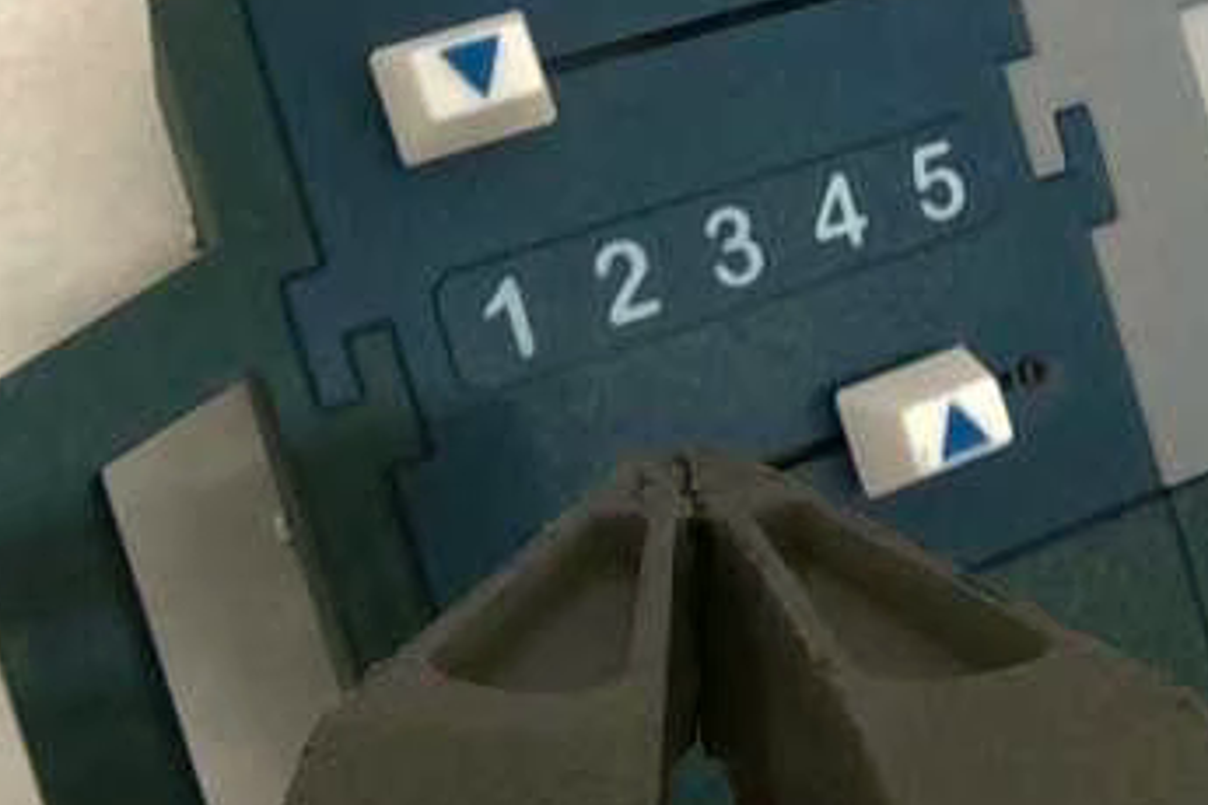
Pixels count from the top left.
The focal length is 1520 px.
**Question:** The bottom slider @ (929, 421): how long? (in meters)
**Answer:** 0.020 m or so.

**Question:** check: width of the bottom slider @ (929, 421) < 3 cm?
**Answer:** yes

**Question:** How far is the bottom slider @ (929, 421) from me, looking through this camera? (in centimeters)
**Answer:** Around 18.3 cm.

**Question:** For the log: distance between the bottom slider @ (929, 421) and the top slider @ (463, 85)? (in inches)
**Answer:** Around 2.7 in, point to point.

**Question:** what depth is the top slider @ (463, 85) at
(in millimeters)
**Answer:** The top slider @ (463, 85) sits about 170 mm away.

